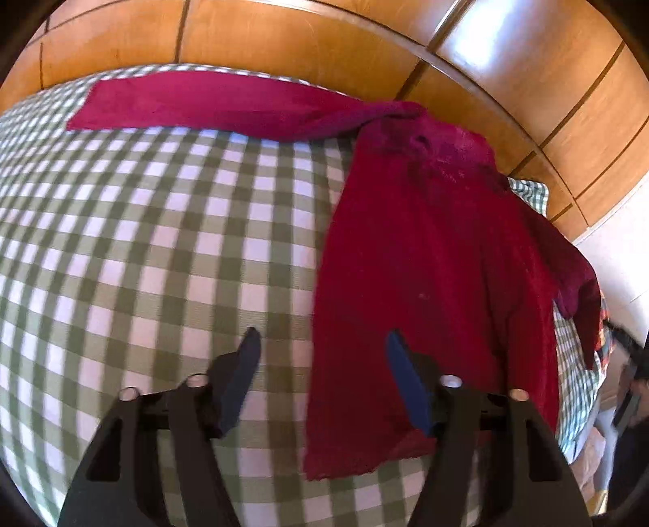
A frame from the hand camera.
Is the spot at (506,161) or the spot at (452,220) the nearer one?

The spot at (452,220).

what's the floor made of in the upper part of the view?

shiny brown tiles or panels, can't tell if it's floor

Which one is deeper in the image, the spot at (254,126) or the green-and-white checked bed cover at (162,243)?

The spot at (254,126).

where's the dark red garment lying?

It's on top of the checked cloth.

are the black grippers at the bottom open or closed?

both open

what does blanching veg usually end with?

a dip in ice water

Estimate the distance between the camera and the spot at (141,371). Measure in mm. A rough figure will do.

Roughly 88 mm.

